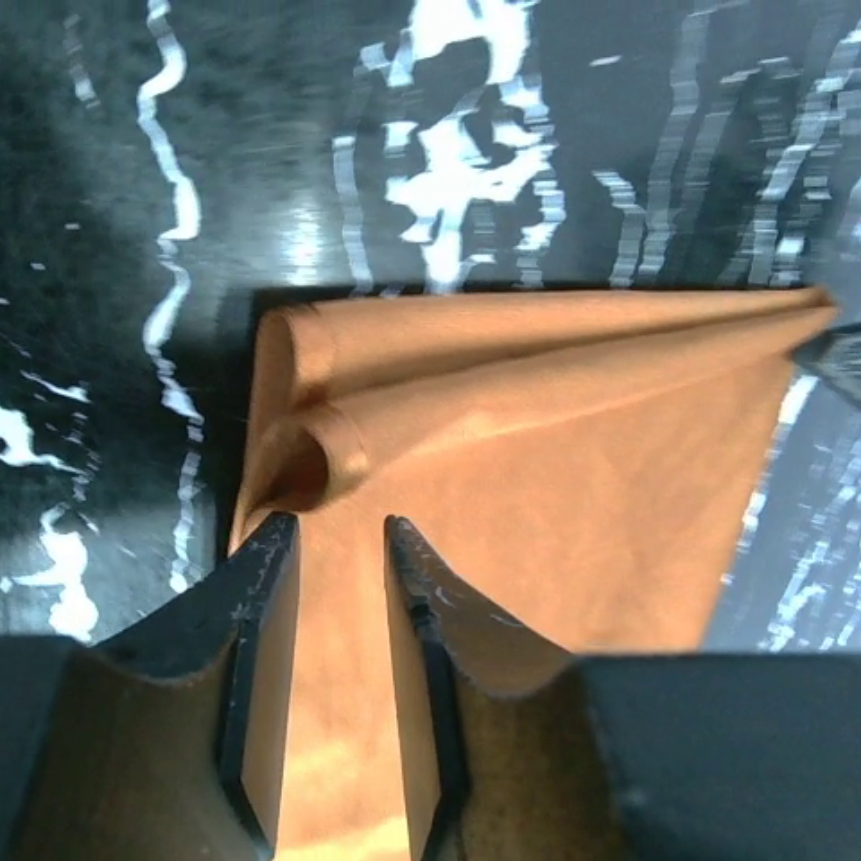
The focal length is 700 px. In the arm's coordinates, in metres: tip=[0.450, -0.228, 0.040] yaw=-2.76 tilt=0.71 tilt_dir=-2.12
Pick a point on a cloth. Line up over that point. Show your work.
Cloth: at (573, 440)
Where the gripper would land: (334, 518)
Error right in the image ≈ 0.099 m
Error up in the image ≈ -0.015 m, after correcting for the viewing angle (in raw pixels, the point is above the landing spot)
Image right, in the arm's axes = (cos(yaw), sin(yaw)) = (cos(-2.76), sin(-2.76)) = (-0.928, -0.372)
Image up, in the arm's axes = (-sin(yaw), cos(yaw)) = (0.372, -0.928)
Move = error right × image right + error up × image up = 0.099 × (-0.928, -0.372) + (-0.015) × (0.372, -0.928) = (-0.097, -0.023) m
Target = tip + move = (0.450, -0.228) + (-0.097, -0.023) = (0.353, -0.251) m
Length of the move = √((-0.097)² + (-0.023)²) = 0.100 m
Lined up already (within 0.02 m)? 0.100 ≥ 0.02, so no
